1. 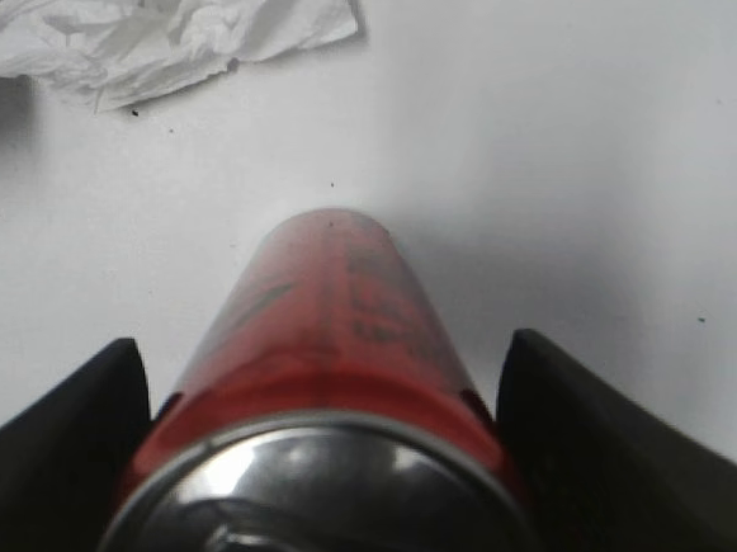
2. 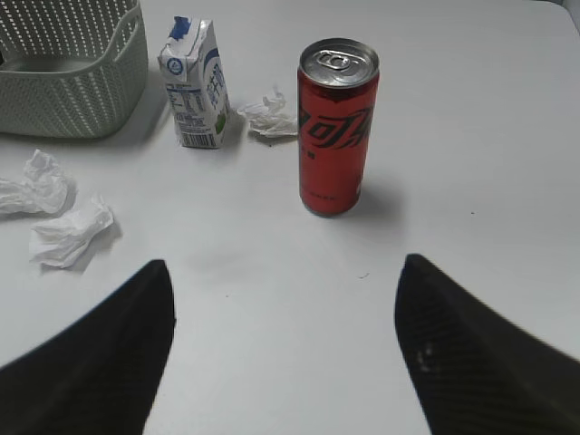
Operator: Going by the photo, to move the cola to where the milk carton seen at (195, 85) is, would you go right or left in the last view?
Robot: left
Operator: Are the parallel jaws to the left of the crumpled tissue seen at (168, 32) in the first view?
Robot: no
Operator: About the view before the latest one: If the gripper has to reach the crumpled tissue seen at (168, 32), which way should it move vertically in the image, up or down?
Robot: up
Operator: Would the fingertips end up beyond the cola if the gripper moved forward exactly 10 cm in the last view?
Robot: no
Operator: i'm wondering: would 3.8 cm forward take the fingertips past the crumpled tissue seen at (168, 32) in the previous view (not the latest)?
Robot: no
